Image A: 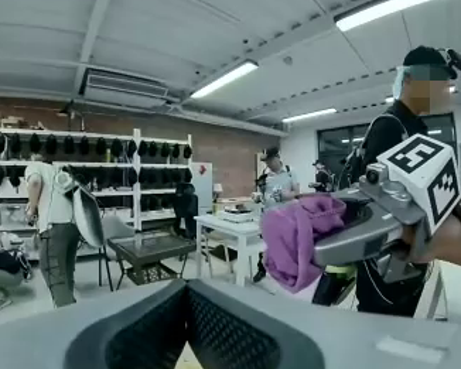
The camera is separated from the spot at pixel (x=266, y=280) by 2.5 metres.
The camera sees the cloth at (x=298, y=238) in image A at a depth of 0.2 metres.
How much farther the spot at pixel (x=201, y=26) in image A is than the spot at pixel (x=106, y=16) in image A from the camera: 0.5 metres.
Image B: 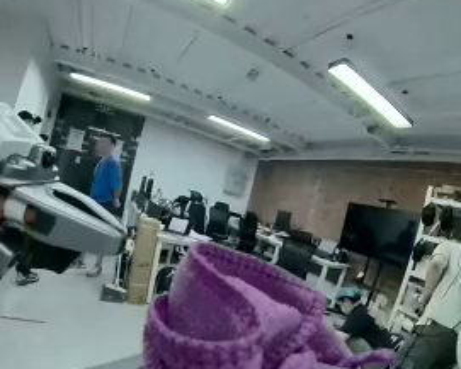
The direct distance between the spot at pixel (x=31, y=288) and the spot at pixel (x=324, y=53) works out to 3.8 metres.
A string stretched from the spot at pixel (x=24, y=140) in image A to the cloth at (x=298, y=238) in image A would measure 3.3 metres.
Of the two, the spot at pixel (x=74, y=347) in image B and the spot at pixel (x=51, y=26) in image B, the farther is the spot at pixel (x=51, y=26) in image B.
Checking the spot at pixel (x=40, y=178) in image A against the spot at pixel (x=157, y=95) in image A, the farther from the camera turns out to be the spot at pixel (x=157, y=95) in image A.
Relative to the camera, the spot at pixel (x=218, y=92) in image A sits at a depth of 4.1 metres.
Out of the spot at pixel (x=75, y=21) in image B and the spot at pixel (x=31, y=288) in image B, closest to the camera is the spot at pixel (x=31, y=288) in image B.
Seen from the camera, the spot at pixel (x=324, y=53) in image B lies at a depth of 2.5 metres.
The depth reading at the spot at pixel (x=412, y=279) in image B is 2.5 metres.
